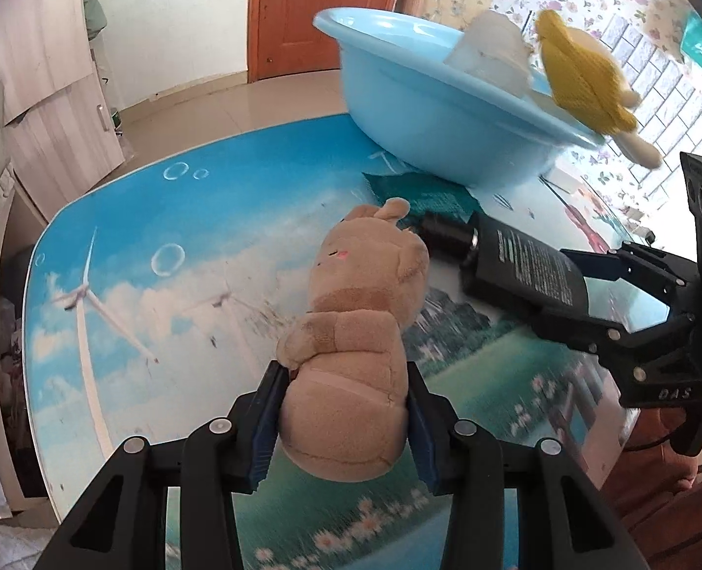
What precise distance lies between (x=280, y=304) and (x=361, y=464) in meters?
0.086

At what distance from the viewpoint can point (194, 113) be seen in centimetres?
108.2

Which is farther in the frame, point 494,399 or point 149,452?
point 494,399

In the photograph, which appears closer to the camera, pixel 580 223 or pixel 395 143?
pixel 395 143

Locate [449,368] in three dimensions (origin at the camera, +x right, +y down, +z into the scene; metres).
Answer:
(0.049, 0.041, 0.138)

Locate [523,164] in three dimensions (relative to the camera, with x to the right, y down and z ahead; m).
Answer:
(0.119, -0.083, 0.171)

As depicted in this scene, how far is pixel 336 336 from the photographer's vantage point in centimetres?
9.3

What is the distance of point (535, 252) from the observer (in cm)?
15.7

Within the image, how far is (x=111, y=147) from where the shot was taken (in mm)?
651

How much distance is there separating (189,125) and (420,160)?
1.269m

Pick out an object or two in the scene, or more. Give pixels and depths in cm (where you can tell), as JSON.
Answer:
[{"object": "clear plastic box", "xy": [486, 56]}, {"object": "brown plush toy", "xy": [349, 355], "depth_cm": 9.1}, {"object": "basin", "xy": [413, 110], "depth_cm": 15.7}, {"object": "picture-printed table", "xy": [143, 267], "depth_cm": 13.9}]

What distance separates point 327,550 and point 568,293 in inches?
7.23

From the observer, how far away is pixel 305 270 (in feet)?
0.505

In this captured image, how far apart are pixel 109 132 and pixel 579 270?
1.100 meters

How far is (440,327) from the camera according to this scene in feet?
0.489

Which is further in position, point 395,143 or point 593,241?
point 593,241

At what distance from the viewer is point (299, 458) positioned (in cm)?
8.1

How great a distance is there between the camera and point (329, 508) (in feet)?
0.322
